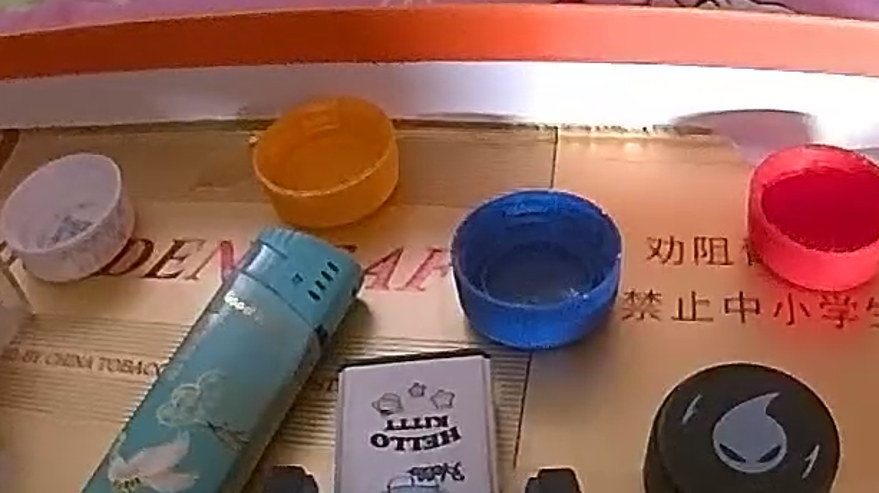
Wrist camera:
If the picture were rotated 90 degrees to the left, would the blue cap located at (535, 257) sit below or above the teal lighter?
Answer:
above
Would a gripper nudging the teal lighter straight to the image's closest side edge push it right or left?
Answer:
left
